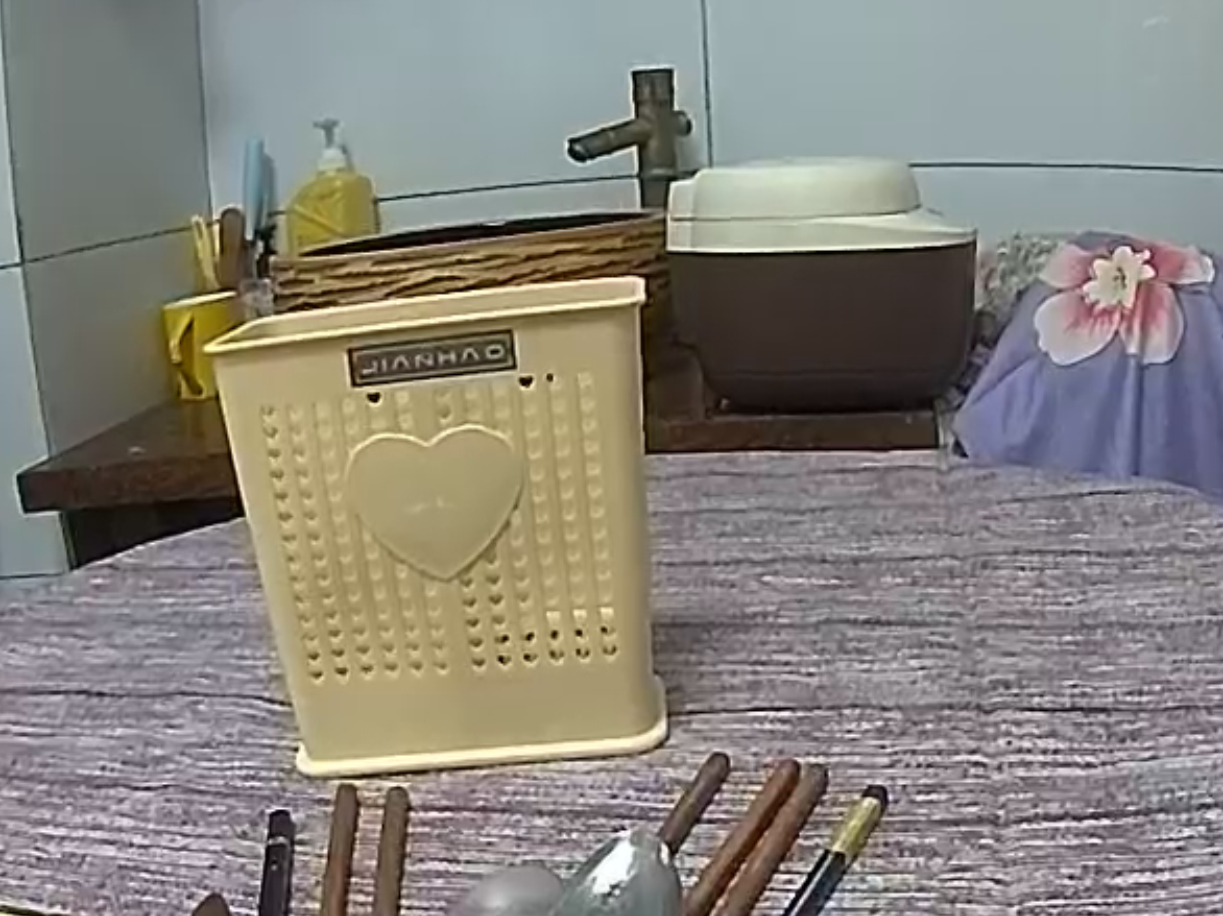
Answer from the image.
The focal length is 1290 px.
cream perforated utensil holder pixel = (443, 543)
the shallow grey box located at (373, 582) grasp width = not in view
